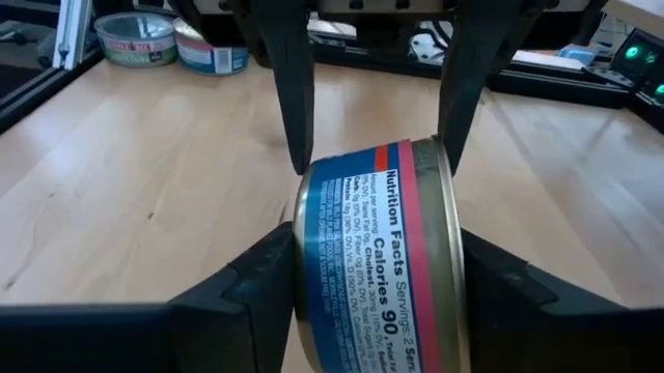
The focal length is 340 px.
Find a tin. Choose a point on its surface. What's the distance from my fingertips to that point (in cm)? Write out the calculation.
Where the fingertips would meet: pixel (364, 243), depth: about 10.9 cm
Tin: pixel (381, 296), depth: about 8.5 cm
Ahead = object depth - fingertip depth = 8.5 - 10.9 = -2.4 cm
Right of the fingertips: about 0.2 cm
Down from the fingertips: about 0.9 cm
Total distance = sqrt(ahead^2 + right^2 + down^2) = sqrt((-2.4)^2 + 0.2^2 + 0.9^2) = 2.6 cm
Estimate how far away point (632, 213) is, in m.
0.304
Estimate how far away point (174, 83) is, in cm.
37.7
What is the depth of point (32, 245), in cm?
20.0
